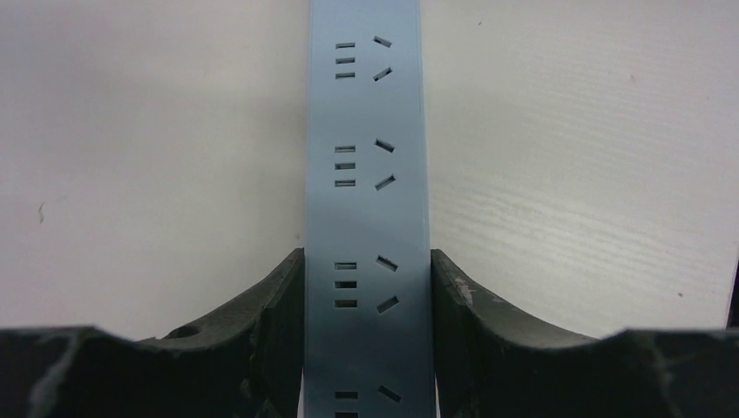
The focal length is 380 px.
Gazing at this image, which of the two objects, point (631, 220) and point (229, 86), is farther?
point (229, 86)

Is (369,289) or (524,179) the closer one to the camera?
(369,289)

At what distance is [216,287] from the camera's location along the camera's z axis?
167 millimetres

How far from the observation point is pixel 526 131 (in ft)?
0.53

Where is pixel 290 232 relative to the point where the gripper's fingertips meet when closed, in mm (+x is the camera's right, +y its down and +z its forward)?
(-36, -9, 18)

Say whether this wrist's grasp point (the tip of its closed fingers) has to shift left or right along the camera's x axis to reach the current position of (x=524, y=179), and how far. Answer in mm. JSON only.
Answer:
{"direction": "right", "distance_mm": 65}

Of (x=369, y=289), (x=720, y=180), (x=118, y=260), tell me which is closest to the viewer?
(x=369, y=289)

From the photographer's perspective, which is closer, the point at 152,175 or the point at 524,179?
the point at 524,179

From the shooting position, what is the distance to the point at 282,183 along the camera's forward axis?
0.17 m

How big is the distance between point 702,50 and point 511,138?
8.9 cm

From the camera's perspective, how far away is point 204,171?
179 millimetres

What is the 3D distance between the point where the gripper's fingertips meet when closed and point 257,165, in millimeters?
71

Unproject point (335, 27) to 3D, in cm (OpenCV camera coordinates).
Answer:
(-1.5, -7.1, 14.5)

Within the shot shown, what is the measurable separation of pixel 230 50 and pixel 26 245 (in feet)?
0.46

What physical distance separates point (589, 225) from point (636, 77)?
6.9cm

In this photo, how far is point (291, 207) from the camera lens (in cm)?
17.0

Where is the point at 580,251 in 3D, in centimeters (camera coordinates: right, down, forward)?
(8.3, 1.6, 15.1)

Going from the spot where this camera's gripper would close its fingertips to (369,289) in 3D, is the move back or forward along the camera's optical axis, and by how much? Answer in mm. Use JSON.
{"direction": "back", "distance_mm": 24}

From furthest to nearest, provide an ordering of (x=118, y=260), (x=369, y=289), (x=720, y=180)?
(x=118, y=260), (x=720, y=180), (x=369, y=289)

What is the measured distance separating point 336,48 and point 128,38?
0.436 ft

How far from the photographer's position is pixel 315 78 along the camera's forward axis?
0.14m

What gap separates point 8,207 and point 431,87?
219 millimetres

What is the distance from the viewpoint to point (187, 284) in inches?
6.67

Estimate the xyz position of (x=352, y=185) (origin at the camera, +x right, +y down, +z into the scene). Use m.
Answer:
(-0.008, -0.009, 0.133)

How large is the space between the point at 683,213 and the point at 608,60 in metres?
0.07

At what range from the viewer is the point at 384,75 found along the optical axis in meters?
0.14

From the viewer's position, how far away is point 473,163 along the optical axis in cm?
16.3
